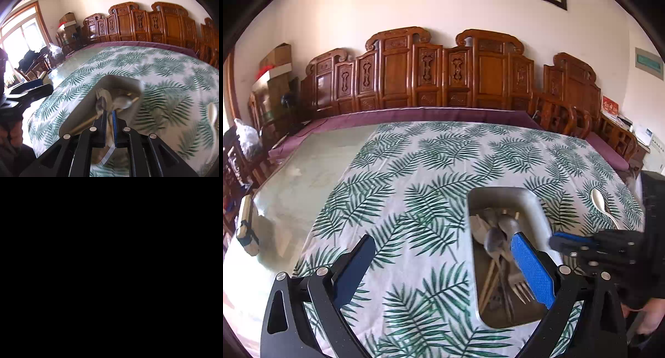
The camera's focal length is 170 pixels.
1. What distance is the purple cloth located at (x=416, y=113) from the camera at? Answer in a sentence.
I'd estimate 39.4 inches.
2. What's the distance from my viewpoint to the counter located at (x=306, y=176)? Tell me briefly.
Close to 14.7 inches.
3. Estimate the camera's range to the surface at (x=373, y=56). Tell me briefly.
Roughly 36.8 inches.
4. If I'm looking through this camera, how far away is the palm-leaf tablecloth located at (x=433, y=170)? Tell me briefly.
Roughly 15.1 inches from the viewpoint.
5. distance from the counter located at (x=306, y=176) to the purple cloth located at (x=416, y=113)? Tell me briefly.
Looks like 31.5 inches.
6. Determine whether the surface at (x=428, y=95) is positioned farther from the camera than the surface at (x=580, y=179). Return a boolean.
true
